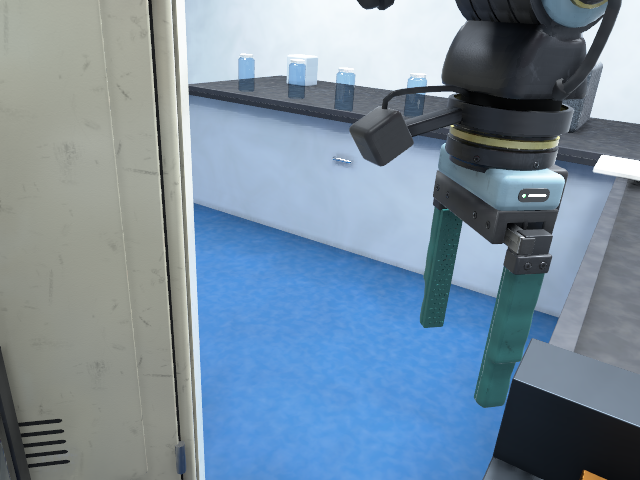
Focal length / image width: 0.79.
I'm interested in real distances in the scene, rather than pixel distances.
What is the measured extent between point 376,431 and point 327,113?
176.7 cm

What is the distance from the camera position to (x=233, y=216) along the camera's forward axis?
3.681 meters

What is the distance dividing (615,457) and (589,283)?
603 mm

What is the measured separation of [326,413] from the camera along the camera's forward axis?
1.911m

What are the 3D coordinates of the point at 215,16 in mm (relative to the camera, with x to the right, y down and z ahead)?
(-1074, -2296, 5256)

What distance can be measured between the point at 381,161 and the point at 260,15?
5.186 m

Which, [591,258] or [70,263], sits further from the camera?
[591,258]

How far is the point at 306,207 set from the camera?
10.884 ft

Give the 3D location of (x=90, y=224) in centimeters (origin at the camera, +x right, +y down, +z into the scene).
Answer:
(-15.7, -1.1, 35.1)

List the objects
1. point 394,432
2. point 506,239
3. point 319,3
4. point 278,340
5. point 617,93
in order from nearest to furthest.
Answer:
1. point 506,239
2. point 394,432
3. point 278,340
4. point 617,93
5. point 319,3

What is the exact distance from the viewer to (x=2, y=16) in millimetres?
292

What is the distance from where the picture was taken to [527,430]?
22.88 inches

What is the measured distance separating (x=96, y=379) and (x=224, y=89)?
339.2 centimetres

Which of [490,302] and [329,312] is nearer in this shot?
[329,312]

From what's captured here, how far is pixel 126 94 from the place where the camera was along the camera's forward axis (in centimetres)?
32.3

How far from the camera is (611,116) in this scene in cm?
364.4

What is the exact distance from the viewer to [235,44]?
522.9 centimetres

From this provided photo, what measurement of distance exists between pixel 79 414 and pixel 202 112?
3.364 m

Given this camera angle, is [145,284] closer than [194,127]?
Yes

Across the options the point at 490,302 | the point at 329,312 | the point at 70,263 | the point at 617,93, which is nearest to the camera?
the point at 70,263

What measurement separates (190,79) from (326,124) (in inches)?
127.87

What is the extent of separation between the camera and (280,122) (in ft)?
10.564

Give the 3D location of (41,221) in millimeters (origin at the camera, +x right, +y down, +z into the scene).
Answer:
(-187, -12, 343)
